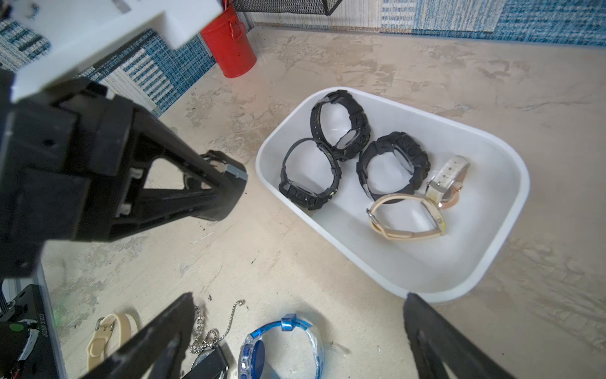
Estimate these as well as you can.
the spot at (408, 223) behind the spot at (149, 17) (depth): 14.8cm
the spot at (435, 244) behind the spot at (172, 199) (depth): 8.5cm
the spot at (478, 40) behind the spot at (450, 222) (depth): 13.7cm
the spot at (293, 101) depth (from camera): 41.3cm
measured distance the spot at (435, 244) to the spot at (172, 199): 24.7cm
